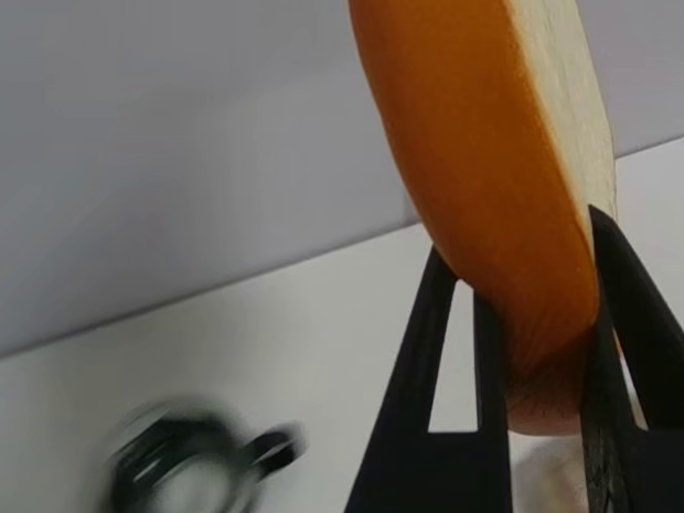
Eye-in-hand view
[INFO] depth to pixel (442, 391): 41.9 cm
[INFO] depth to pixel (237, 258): 46.3 cm
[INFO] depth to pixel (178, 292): 47.2 cm
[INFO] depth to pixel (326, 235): 47.2 cm
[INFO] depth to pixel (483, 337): 9.5 cm
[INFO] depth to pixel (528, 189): 8.7 cm
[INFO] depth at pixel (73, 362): 45.8 cm
